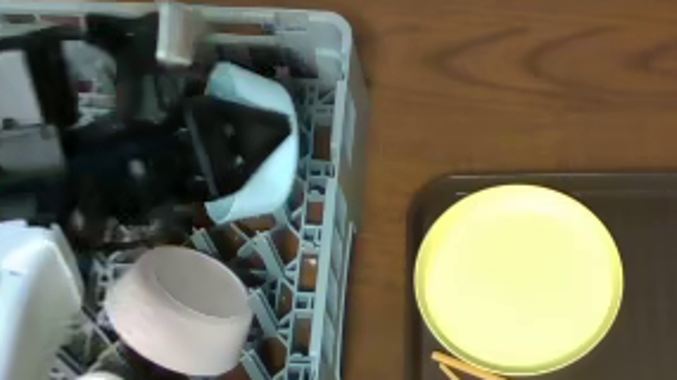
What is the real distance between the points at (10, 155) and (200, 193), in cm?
12.5
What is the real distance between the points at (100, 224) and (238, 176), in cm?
13.1
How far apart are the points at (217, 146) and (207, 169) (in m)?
0.038
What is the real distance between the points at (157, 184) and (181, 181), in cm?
1.8
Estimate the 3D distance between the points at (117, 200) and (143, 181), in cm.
2.1
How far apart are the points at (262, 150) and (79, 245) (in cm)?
19.9
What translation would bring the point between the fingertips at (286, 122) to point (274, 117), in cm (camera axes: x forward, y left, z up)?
-1.5, 0.6, 0.0
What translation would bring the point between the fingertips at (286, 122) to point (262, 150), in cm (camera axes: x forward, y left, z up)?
-2.3, 1.3, -2.5
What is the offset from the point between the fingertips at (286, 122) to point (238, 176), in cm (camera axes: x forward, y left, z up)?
-4.6, 2.5, -4.7
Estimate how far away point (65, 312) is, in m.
0.575
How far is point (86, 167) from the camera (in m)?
0.671
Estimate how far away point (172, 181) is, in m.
0.708
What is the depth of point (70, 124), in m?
0.654
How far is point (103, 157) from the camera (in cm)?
67.9
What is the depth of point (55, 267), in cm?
56.5
